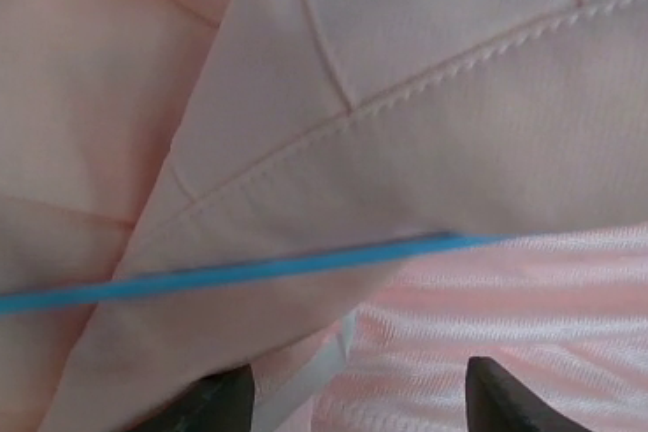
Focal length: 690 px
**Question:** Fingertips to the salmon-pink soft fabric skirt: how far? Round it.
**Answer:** Looks like 8cm.

